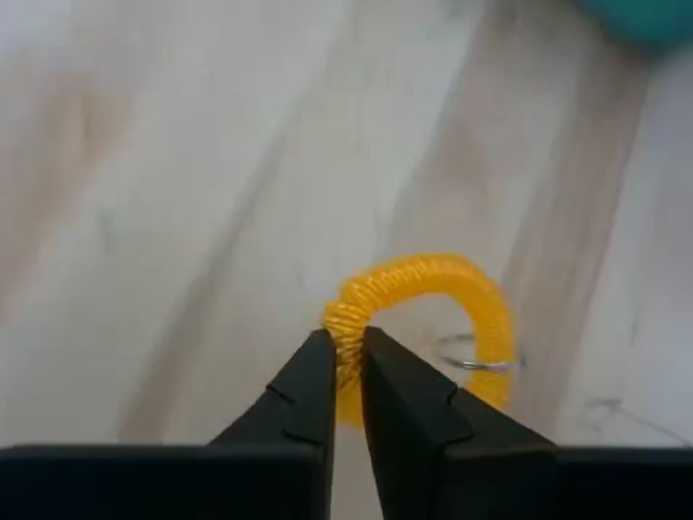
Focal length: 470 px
[request] Which one is closer up, the point at (202,148) or the point at (615,36)?
[reply] point at (202,148)
[request] Could you estimate how far the point at (654,282) is from the camera (m)? Digits only.
[reply] 0.177
[request] Estimate depth: the point at (340,49). Measure in m. Digits only.
[reply] 0.162
[request] Is the point at (10,357) more than 0.2 m from where the picture was taken?
[reply] no
[request] Give me the direct distance from the point at (615,36) to the point at (10,357). Measure in m. Digits only.
[reply] 0.241
[request] What is the Euclidean distance between the point at (365,214) and the point at (202,148) (m)? Digits only.
[reply] 0.056
[request] how far away is the point at (365,214) from the camera in this shot
Measure in m. Digits only.
[reply] 0.153
